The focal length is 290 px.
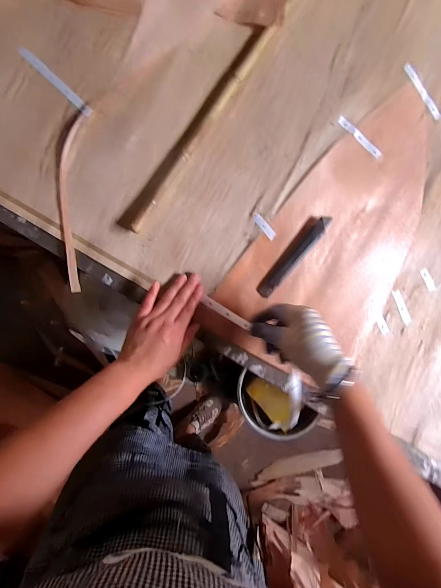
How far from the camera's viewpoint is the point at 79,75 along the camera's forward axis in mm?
444

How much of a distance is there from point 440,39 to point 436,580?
0.750 metres

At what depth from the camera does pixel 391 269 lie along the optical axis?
469 millimetres

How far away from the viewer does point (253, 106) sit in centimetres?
45.9

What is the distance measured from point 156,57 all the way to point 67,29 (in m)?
0.136

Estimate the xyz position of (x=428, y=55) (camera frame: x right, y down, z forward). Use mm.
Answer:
(355, -406, 495)

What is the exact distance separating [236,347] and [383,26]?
589 mm

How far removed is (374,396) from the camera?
458 mm

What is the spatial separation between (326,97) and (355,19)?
0.150 m

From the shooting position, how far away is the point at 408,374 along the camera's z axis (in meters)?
0.465

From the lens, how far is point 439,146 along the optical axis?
0.486 metres

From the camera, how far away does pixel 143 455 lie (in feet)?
1.828

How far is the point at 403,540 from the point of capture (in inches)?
10.29

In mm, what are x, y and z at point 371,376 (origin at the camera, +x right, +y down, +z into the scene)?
(240, 131, 460)

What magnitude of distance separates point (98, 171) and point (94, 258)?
0.426ft

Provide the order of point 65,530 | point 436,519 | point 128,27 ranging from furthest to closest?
point 128,27 → point 65,530 → point 436,519

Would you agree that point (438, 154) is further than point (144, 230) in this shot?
Yes

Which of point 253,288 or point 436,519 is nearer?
point 436,519

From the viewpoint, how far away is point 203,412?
1161 millimetres

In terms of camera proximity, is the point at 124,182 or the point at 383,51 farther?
the point at 383,51

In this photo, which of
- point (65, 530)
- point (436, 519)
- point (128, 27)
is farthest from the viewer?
point (128, 27)

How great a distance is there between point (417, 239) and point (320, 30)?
37.6 cm

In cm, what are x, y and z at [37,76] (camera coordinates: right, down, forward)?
(-27.4, -32.6, 43.5)
